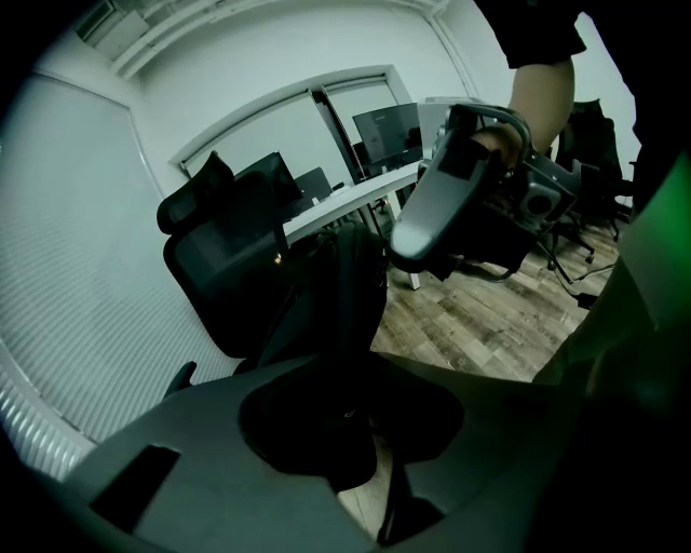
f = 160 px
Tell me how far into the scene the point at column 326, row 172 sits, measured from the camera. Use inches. About 55.6 in.
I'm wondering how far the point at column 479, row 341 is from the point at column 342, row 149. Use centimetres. About 186.0 cm.
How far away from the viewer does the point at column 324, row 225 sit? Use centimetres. About 80.2 cm.
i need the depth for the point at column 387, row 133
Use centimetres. About 102.8 cm.
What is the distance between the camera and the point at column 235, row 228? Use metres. About 0.463 m.
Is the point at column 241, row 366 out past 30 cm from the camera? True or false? True.
